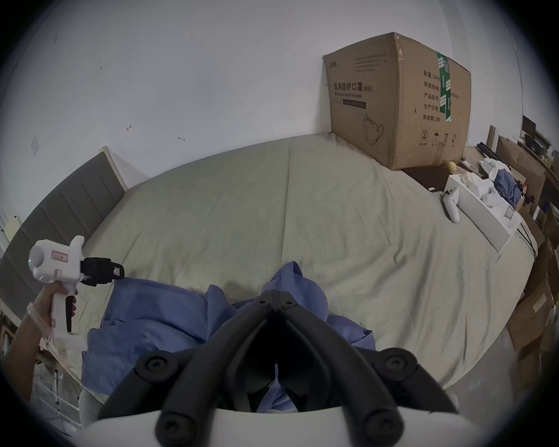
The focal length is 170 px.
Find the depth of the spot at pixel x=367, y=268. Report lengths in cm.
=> 27.8
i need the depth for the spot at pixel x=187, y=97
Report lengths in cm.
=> 71.1
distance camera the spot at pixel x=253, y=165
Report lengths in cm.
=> 69.4
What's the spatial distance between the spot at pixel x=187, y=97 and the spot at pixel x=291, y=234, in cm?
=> 96.5
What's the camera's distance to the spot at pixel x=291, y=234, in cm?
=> 36.8
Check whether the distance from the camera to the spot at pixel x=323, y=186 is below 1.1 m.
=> yes
